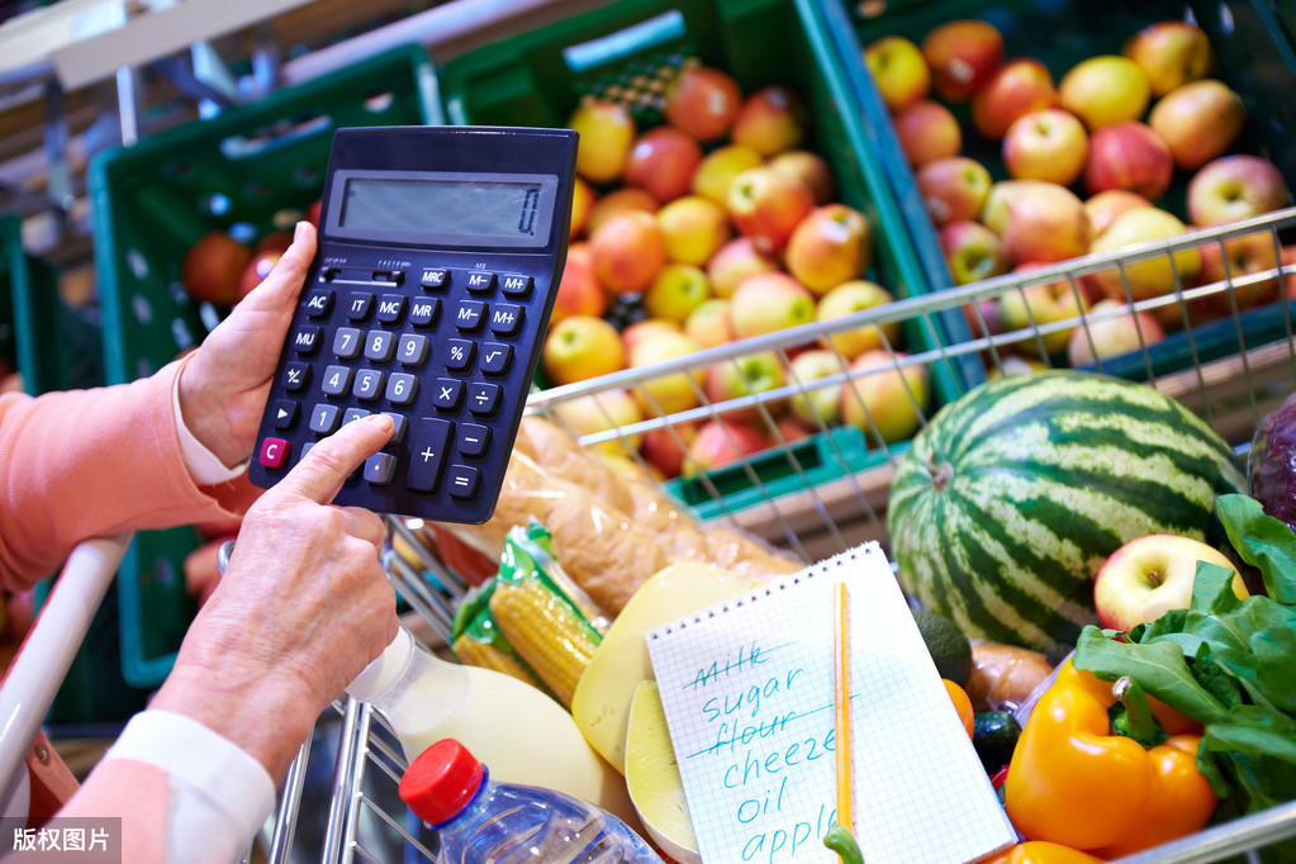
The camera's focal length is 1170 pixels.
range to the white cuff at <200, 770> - 0.50m.
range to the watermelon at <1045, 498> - 0.74m.
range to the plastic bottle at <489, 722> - 0.66m.
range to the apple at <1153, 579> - 0.66m.
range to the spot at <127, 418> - 0.73m.
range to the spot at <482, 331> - 0.68m.
